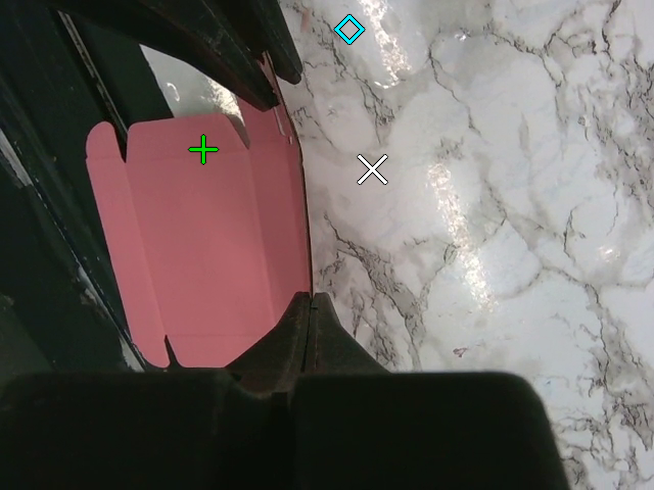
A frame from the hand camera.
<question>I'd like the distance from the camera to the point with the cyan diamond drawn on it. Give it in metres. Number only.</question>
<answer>0.21</answer>
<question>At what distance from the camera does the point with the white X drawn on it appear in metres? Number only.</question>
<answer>0.23</answer>
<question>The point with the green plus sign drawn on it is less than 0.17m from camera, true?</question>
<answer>No.</answer>
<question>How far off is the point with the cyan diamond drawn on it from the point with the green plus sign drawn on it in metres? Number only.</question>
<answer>0.10</answer>
